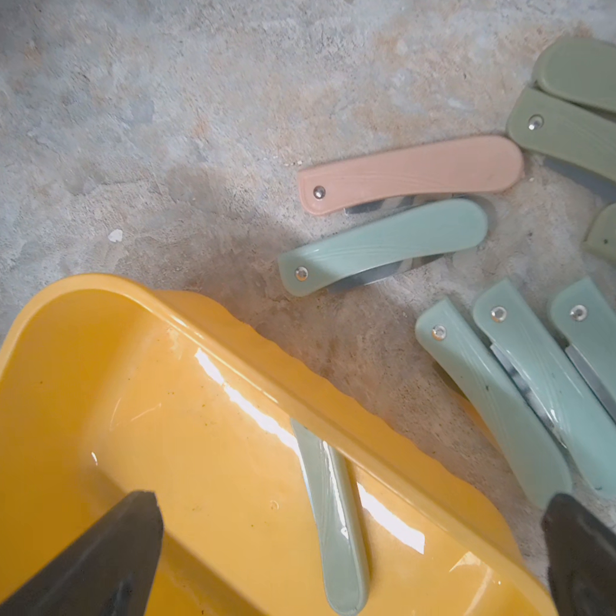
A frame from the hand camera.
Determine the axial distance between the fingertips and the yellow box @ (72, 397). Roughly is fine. ~9cm
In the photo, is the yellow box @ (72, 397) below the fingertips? no
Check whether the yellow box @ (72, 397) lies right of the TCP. no
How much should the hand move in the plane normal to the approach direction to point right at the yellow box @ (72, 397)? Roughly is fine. 14cm to the left, 5cm down
